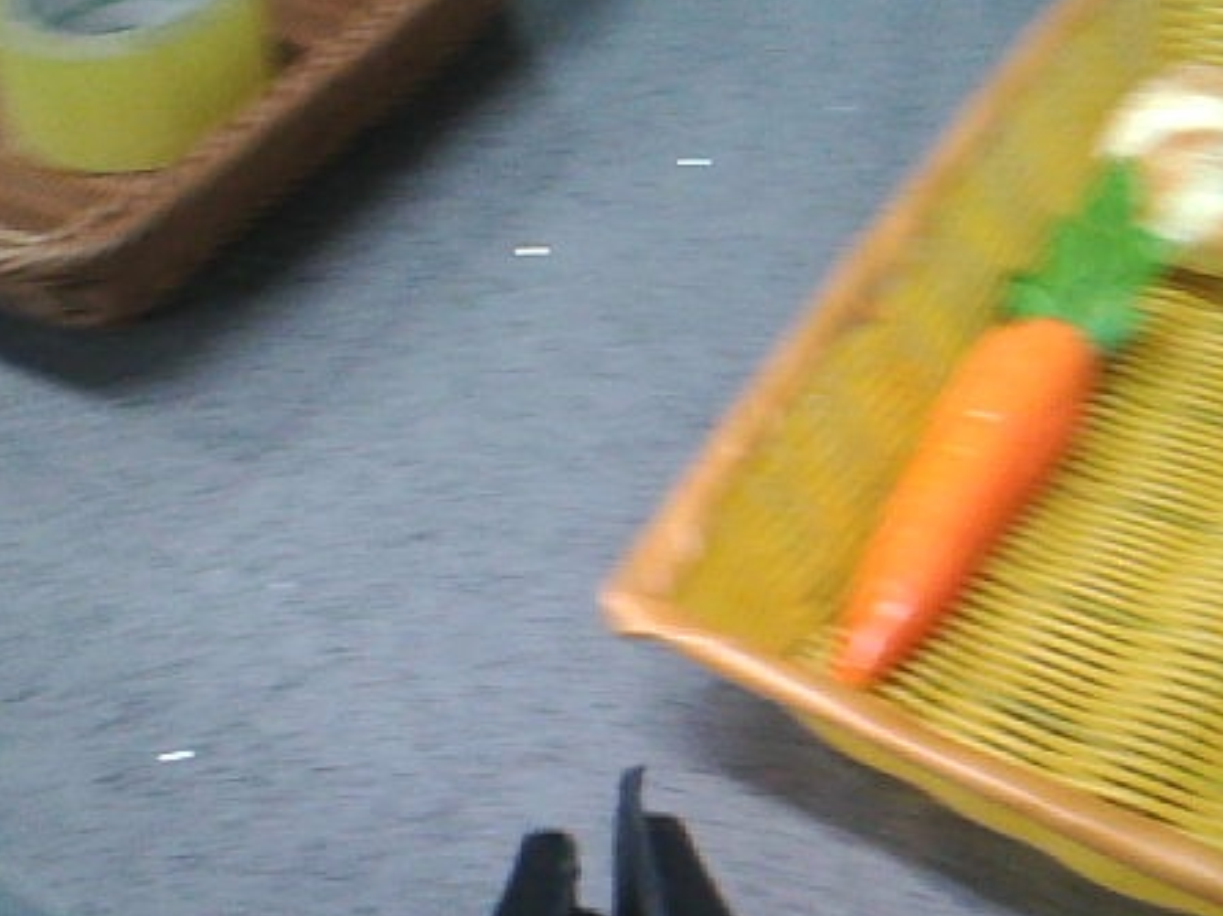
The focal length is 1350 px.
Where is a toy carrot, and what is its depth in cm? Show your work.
Location: (1007, 415)
Endpoints: (938, 395), (1056, 465)
Size in pixels = √((1056 - 938)² + (465 - 395)²) = 137 px
Real size ≈ 3.9 cm
Distance from the camera = focal length · real size / size in pixels = 1350 · 3.9 / 137 = 38.4 cm
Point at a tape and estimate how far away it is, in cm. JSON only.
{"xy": [116, 42], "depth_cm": 50.0}
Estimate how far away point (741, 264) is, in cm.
50.7
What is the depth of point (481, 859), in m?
0.349
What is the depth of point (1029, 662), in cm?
37.3
